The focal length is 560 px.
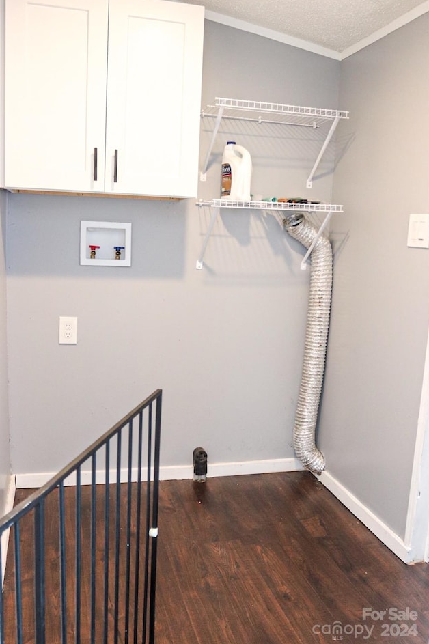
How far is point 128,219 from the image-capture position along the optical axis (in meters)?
2.77

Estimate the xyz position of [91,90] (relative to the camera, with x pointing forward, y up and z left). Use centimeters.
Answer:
(229, 95, 51)

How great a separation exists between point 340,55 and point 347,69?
100mm

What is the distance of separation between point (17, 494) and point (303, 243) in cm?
193

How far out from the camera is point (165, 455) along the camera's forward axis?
9.83 ft

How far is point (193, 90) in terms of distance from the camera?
2.39m

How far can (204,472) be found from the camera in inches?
117

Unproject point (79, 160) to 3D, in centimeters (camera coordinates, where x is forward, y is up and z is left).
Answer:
(233, 67, 56)

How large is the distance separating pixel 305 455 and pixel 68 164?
191cm

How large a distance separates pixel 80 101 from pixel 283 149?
3.63 feet

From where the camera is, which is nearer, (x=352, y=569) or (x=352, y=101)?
(x=352, y=569)

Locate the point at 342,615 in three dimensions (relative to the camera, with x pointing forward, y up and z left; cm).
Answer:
(202, -106, -46)

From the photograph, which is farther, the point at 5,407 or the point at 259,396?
the point at 259,396

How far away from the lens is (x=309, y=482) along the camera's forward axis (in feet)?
10.0

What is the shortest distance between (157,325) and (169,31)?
136 cm

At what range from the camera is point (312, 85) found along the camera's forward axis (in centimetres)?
289

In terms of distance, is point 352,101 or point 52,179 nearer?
point 52,179

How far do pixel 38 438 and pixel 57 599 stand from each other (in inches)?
36.7

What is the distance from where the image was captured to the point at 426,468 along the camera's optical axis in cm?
230

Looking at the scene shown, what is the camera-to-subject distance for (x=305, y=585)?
218 cm

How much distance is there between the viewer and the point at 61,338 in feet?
9.09
